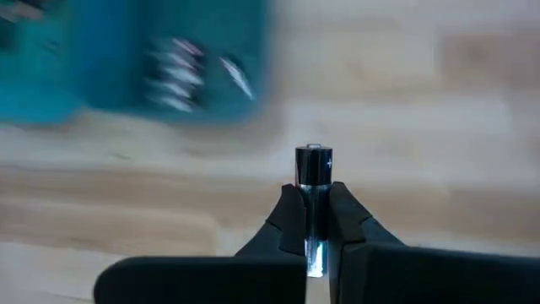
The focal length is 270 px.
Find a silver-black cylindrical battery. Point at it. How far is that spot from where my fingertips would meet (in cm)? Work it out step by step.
Where the fingertips would meet: at (299, 201), depth: about 10.9 cm
Silver-black cylindrical battery: at (314, 154), depth: about 9.2 cm
Forward = object depth - fingertip depth = 9.2 - 10.9 = -1.7 cm
Right of the fingertips: about 0.3 cm
Down from the fingertips: about -1.8 cm
Distance = sqrt(forward^2 + right^2 + down^2) = sqrt((-1.7)^2 + 0.3^2 + (-1.8)^2) = 2.5 cm
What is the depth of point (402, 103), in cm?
23.6
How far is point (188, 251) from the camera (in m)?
0.247
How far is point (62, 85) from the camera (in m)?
0.261
